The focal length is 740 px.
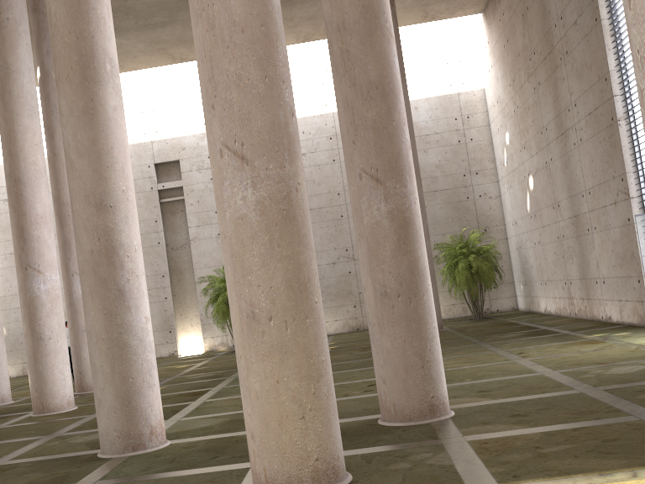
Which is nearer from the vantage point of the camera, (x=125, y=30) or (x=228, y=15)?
(x=228, y=15)

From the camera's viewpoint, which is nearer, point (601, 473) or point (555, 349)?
point (601, 473)

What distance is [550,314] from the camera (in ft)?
75.1

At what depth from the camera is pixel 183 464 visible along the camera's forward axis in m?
7.76

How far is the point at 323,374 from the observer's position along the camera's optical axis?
6.13 meters

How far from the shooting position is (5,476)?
834 cm

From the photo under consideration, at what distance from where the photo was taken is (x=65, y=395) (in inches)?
561

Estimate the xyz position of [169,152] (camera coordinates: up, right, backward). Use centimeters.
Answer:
(341, -584, -2822)

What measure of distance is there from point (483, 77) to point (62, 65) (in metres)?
21.2

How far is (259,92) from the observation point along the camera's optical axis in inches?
242

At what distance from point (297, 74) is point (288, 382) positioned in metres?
23.5

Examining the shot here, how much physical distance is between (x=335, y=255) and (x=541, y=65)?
10.5 metres

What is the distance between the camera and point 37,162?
47.8 feet

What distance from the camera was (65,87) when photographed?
9.02 metres

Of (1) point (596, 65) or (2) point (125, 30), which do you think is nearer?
(1) point (596, 65)

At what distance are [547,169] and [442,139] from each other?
719cm

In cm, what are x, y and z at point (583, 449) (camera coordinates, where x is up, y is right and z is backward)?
(-172, 217, -626)

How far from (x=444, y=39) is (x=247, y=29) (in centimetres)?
2317

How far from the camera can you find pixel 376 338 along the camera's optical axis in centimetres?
853

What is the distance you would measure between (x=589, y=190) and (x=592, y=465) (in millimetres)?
13040

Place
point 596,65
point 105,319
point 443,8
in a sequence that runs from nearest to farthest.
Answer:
point 105,319
point 596,65
point 443,8

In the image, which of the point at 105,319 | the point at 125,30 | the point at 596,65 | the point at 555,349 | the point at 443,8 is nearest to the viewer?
the point at 105,319

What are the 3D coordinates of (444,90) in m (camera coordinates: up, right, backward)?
(5.61, 4.51, -27.91)
